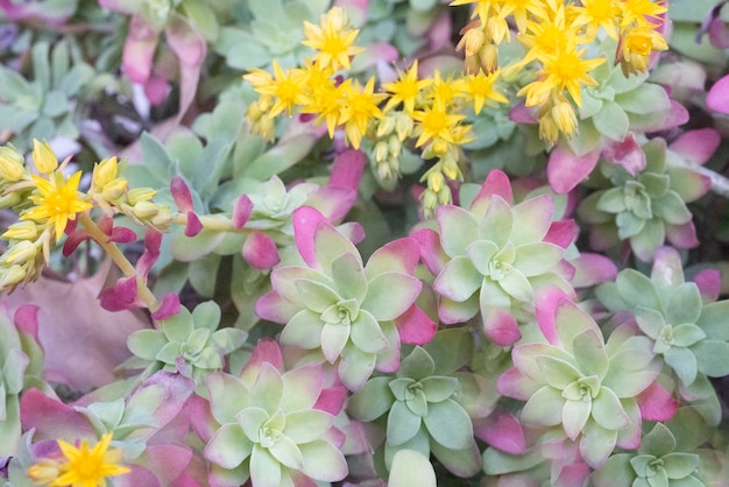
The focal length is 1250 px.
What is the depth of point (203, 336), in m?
0.30
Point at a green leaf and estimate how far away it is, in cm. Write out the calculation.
Pixel: (448, 424)
Edges: (429, 403), (469, 445)
Apparent size = √((469 - 429)² + (445 - 403)²) = 58 px
True size ≈ 1.4 cm
Distance from the camera = focal length · true size / apparent size = 1250 · 1.4 / 58 = 30.2 cm
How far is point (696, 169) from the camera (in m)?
0.32
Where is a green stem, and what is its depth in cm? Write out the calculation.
Pixel: (119, 261)
Edges: (80, 213), (157, 309)
Apparent size = √((157 - 80)² + (309 - 213)²) = 123 px
True size ≈ 2.9 cm
Distance from the camera = focal length · true size / apparent size = 1250 · 2.9 / 123 = 29.5 cm
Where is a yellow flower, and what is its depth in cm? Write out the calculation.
Pixel: (561, 76)
Edges: (518, 94), (603, 58)
Apparent size = √((603 - 518)² + (94 - 58)²) = 92 px
True size ≈ 2.1 cm
Distance from the camera = focal length · true size / apparent size = 1250 · 2.1 / 92 = 28.5 cm
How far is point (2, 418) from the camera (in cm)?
29.4
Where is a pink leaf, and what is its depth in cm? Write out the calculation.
Pixel: (51, 417)
Edges: (20, 404), (94, 435)
Apparent size = √((94 - 20)² + (435 - 404)²) = 80 px
True size ≈ 1.8 cm
Distance from the camera = focal length · true size / apparent size = 1250 · 1.8 / 80 = 28.1 cm
